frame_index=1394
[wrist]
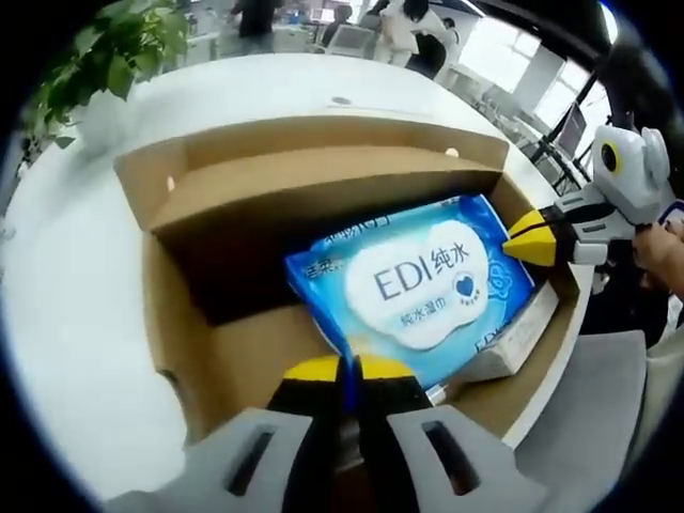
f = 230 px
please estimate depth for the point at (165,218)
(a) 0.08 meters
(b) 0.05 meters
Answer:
(a)
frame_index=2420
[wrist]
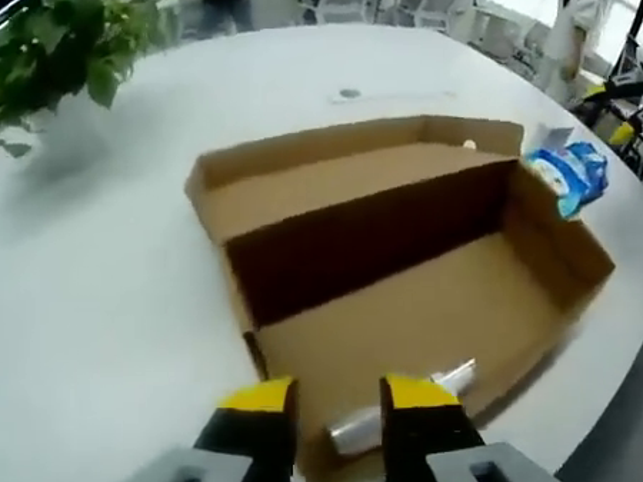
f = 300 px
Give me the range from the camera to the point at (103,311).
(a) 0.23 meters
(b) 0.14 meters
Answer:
(a)
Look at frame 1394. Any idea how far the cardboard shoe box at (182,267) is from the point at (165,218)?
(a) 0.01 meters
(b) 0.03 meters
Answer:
(b)
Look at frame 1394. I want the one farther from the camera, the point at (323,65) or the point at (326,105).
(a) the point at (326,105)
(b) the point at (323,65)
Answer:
(b)
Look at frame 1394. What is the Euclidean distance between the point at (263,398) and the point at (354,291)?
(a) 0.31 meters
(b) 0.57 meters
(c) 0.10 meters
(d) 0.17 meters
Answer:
(c)
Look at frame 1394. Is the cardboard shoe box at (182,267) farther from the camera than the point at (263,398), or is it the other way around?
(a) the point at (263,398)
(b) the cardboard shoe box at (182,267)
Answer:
(a)
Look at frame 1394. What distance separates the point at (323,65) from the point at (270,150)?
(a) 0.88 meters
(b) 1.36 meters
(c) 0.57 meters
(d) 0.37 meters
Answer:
(c)
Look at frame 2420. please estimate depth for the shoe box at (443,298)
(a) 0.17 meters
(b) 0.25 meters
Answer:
(b)
